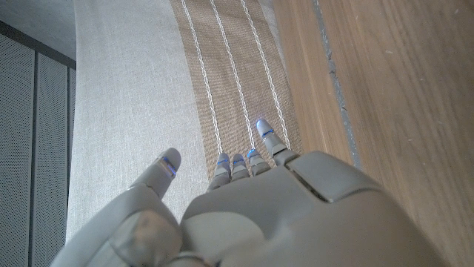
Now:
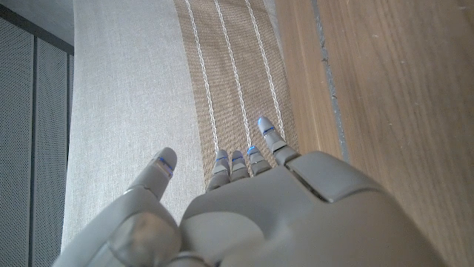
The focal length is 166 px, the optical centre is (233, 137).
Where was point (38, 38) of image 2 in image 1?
[39, 53]
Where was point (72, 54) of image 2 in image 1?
[73, 68]
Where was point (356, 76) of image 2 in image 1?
[368, 89]
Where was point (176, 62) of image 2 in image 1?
[178, 74]
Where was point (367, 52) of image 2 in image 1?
[380, 67]
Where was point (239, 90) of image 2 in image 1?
[242, 100]
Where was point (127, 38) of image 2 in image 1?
[128, 51]
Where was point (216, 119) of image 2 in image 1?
[220, 129]
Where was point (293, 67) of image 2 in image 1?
[296, 77]
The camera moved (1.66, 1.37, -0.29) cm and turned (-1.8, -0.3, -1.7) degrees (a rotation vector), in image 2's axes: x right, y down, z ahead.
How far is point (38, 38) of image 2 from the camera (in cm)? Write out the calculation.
In image 1: (39, 53)
Lens distortion: small, but non-square pixels can throw off triangulation
Depth by eye ≈ 110.9 cm
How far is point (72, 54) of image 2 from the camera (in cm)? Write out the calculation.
In image 1: (73, 68)
Lens distortion: small, but non-square pixels can throw off triangulation
Depth by eye ≈ 129.4 cm
